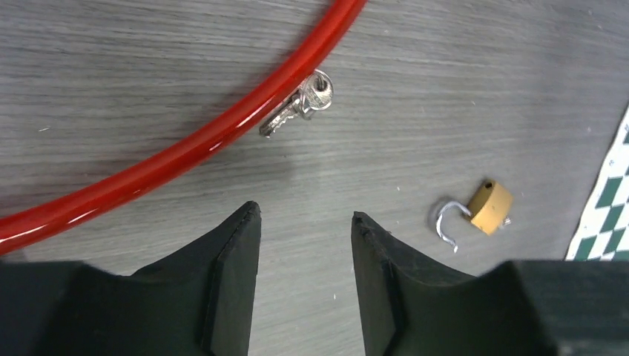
How far are the tips of the gripper jaws from the small brass padlock @ 486,211 (centimeters)? Just the number. Answer: 16.7
From the tips of the fingers, how far is it to the small key @ 311,100 (centimeters)? Just the number. Answer: 5.9
